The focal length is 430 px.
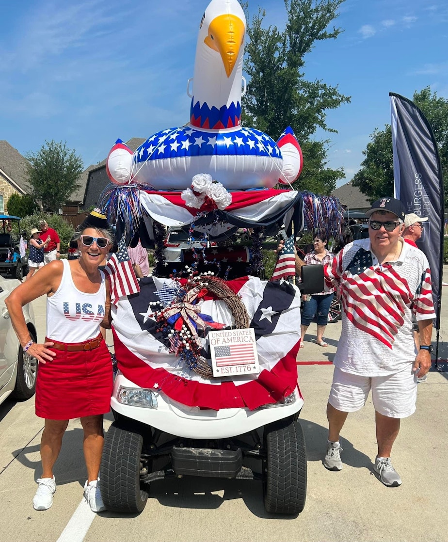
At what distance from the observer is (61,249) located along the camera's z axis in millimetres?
22562

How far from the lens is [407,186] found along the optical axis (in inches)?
214

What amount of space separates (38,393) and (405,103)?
5.22 metres

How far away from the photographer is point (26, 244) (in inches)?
637

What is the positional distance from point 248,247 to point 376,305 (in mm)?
1253

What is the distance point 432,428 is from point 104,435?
3002mm

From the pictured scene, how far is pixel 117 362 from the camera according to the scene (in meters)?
3.09

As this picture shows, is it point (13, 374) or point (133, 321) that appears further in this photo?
point (13, 374)

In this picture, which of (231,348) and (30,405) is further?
(30,405)

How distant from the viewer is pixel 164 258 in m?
4.01

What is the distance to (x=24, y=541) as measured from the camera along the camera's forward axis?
2553 mm

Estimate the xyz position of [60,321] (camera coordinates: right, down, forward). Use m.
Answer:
(-1.06, 0.33, 2.79)

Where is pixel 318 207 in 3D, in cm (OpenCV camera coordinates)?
(72, -48, 326)

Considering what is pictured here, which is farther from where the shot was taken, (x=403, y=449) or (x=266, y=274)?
(x=266, y=274)

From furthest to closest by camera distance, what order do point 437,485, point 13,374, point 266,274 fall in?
point 266,274 > point 13,374 > point 437,485

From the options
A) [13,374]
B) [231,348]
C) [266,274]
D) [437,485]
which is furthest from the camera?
[266,274]

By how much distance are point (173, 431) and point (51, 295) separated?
46.2 inches

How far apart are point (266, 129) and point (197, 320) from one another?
25034 mm

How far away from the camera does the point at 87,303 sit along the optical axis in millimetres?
2850

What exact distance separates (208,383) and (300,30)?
29022 millimetres

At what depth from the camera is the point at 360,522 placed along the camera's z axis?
2756 mm

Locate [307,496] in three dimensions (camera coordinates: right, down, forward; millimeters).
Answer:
(592, 1595, 3051)

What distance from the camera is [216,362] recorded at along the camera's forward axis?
104 inches
